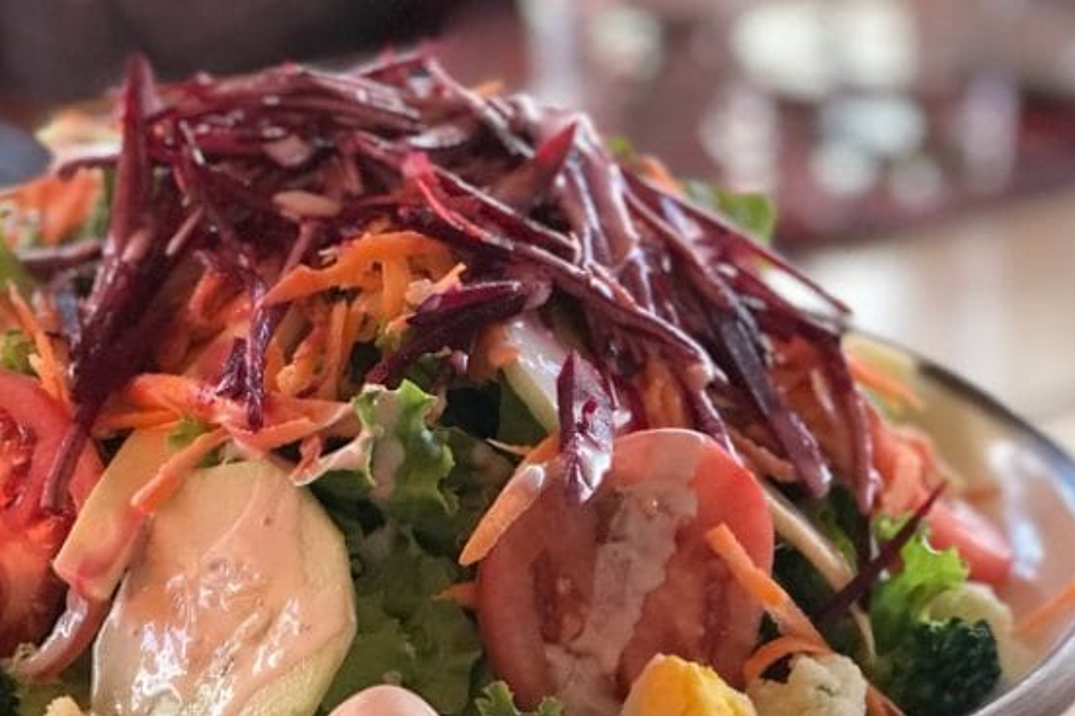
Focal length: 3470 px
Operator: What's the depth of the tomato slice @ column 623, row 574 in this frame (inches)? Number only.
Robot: 25.4
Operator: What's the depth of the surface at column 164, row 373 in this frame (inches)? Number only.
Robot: 26.5
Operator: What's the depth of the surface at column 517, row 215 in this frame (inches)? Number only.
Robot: 26.9
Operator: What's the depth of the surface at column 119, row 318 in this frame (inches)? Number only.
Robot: 26.7
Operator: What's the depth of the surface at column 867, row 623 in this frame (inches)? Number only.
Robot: 26.5
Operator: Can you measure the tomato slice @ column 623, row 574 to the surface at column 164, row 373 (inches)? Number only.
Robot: 3.9
